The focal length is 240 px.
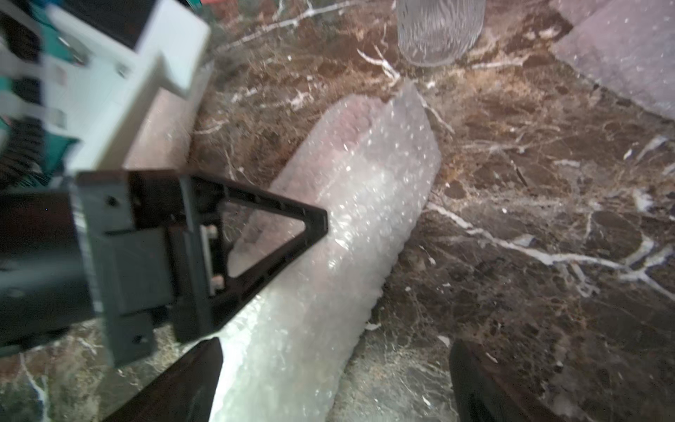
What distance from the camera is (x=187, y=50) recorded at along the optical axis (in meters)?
0.106

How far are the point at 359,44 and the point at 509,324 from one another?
322 millimetres

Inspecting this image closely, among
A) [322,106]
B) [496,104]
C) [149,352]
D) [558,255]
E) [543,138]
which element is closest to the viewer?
[149,352]

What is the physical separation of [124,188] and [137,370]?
0.279 metres

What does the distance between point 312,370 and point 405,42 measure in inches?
12.45

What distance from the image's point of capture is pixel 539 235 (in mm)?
172

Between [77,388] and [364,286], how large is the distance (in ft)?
1.216

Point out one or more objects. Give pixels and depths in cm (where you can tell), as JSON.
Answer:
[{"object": "clear glass vase", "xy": [438, 33]}, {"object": "roll", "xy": [328, 255], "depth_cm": 13.8}]

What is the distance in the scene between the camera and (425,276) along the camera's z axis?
0.619 ft

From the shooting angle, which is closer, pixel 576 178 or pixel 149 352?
pixel 149 352

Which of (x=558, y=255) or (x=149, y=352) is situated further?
(x=558, y=255)

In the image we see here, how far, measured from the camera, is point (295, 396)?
141 millimetres

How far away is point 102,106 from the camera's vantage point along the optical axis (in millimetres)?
95

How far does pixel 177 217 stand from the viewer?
99mm

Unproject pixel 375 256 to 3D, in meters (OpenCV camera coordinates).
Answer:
(0.027, 0.024, 0.152)

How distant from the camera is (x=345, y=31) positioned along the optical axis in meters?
0.322

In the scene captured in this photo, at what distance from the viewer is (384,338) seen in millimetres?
185

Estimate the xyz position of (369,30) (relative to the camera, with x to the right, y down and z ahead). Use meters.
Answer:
(0.046, -0.225, 0.306)
